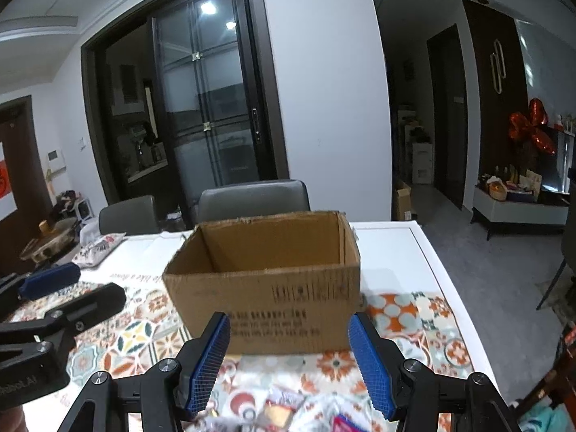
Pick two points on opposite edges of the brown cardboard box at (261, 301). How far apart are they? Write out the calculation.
Actual size ≈ 20.4 cm
Edge pixels: (259, 217), (263, 353)
Apparent size = √((263 - 259)² + (353 - 217)²) = 136 px
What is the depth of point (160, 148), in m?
2.979
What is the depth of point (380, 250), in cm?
53.8
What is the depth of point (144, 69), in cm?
216.4
